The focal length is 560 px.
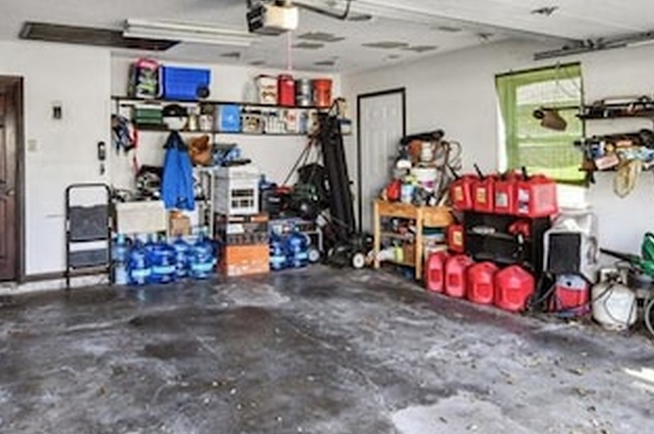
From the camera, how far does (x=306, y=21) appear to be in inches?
183

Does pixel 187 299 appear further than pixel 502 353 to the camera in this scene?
Yes

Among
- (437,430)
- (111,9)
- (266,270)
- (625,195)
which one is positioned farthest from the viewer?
(266,270)

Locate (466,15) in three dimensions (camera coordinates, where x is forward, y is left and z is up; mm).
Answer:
(4237, -1036, 1545)

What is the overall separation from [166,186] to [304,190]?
1916 mm

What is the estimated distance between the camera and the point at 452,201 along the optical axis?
6100 millimetres

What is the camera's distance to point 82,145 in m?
5.63

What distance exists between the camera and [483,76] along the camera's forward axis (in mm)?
6217

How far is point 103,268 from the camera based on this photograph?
5.87 metres

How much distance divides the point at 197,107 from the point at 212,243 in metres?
1.71

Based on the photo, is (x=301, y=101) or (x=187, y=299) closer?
(x=187, y=299)

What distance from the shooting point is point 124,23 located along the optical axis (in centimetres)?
439

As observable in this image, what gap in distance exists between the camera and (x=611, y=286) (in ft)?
16.1

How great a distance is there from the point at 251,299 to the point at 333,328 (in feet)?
3.71

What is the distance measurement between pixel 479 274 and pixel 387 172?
233cm

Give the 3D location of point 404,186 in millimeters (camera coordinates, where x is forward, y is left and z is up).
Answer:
(6701, -863, 390)

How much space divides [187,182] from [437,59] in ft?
10.9

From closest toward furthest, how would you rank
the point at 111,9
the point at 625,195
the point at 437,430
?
1. the point at 437,430
2. the point at 111,9
3. the point at 625,195

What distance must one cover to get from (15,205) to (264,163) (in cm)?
322

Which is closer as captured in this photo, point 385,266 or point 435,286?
point 435,286

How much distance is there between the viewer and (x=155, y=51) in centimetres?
582

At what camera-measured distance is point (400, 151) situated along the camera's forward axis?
7234mm

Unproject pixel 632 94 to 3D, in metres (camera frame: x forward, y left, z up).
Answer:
(5.17, -2.64, 1.11)
